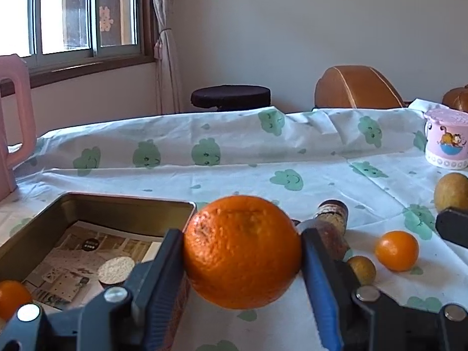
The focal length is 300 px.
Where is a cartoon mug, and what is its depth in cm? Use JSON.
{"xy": [450, 130], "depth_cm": 40.3}
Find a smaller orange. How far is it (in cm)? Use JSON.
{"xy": [398, 248], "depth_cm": 22.2}
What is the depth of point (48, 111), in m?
1.270
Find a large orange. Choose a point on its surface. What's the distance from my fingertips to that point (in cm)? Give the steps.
Where the fingertips would meet: pixel (241, 238), depth ≈ 13.1 cm
Large orange: pixel (240, 241), depth ≈ 10.1 cm
Forward = object depth − fingertip depth = 10.1 − 13.1 = -3.0 cm
Right of the fingertips ≈ 0.0 cm
Down from the fingertips ≈ -0.7 cm
Distance = √(forward² + right² + down²) = √((-3.0)² + 0.0² + (-0.7)²) = 3.1 cm
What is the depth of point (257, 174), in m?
0.430
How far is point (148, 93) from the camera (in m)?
2.279
